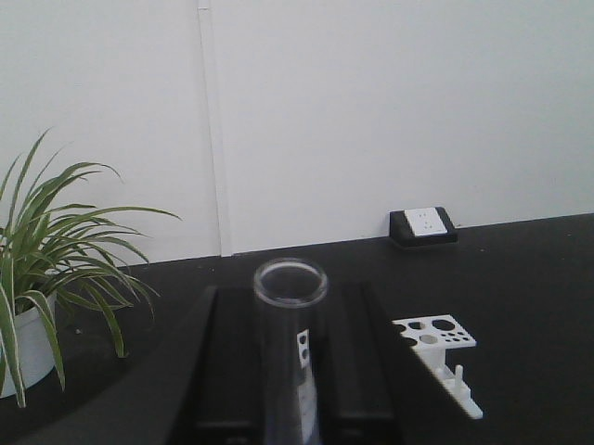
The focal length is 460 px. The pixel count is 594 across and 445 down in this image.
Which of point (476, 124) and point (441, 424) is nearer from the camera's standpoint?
point (441, 424)

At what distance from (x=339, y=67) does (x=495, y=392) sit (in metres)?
0.734

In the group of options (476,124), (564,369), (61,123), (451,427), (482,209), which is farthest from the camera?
(482,209)

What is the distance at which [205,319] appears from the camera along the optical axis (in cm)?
9.9

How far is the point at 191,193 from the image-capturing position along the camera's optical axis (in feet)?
3.539

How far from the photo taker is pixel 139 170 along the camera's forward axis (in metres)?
1.040

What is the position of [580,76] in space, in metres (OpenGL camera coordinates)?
(0.756, 0.326, -1.186)

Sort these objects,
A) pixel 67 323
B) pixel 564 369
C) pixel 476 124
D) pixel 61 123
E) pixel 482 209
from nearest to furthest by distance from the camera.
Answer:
pixel 564 369
pixel 67 323
pixel 61 123
pixel 476 124
pixel 482 209

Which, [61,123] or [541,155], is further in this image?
[541,155]

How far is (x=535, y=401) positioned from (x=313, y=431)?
0.654 m

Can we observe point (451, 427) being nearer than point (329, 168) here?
Yes

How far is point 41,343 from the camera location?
2.277 ft

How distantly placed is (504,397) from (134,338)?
587mm

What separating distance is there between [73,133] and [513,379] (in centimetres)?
93.8

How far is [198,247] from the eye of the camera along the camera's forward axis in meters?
1.121

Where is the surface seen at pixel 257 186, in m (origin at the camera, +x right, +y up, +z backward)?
(-0.068, 0.039, -1.106)

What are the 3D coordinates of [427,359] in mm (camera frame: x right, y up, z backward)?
(181, -200, -590)

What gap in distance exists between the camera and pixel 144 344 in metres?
0.781

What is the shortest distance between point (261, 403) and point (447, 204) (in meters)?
1.222

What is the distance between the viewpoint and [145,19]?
0.958 meters

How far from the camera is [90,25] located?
3.089 ft

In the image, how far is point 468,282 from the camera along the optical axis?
94.5cm

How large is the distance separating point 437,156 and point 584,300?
468 millimetres
